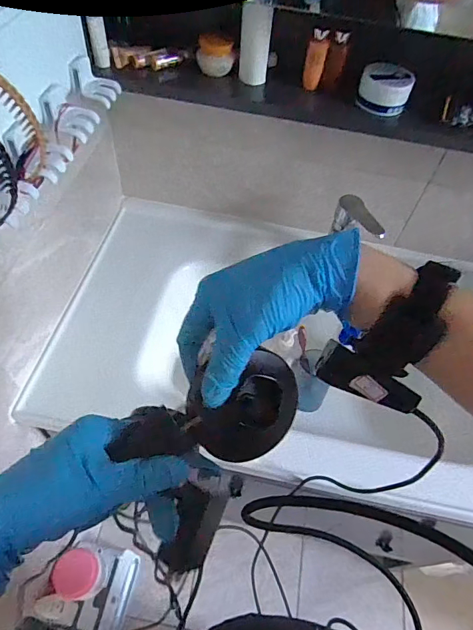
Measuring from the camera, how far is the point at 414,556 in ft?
3.613

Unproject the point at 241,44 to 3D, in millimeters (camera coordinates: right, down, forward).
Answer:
(7, -370, 566)

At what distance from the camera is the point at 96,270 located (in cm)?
80.0

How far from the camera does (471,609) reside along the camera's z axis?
117.7 cm

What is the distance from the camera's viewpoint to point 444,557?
1.066m

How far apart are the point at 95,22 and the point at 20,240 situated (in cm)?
30.7

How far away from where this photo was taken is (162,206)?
0.911 meters

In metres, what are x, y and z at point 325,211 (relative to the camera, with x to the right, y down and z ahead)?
(0.175, -0.203, 0.814)

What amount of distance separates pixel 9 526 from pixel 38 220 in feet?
1.561

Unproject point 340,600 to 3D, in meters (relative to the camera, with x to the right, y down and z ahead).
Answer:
(0.291, 0.796, 1.156)

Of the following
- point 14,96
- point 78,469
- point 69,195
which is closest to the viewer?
point 78,469

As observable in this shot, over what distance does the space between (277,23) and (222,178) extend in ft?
0.981

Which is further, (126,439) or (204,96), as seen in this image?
(204,96)

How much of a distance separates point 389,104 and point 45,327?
623 mm

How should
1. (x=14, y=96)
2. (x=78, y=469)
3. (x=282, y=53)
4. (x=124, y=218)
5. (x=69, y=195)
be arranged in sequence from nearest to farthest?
(x=78, y=469) < (x=14, y=96) < (x=282, y=53) < (x=69, y=195) < (x=124, y=218)

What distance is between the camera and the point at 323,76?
0.577m

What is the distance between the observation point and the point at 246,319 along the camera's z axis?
264 millimetres

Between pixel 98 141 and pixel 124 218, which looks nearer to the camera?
pixel 98 141

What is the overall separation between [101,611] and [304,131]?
1.151 meters

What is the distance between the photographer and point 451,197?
76.6cm

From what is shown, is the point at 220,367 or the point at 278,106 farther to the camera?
the point at 278,106

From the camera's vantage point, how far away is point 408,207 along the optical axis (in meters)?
0.793

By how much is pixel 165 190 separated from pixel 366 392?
719 millimetres
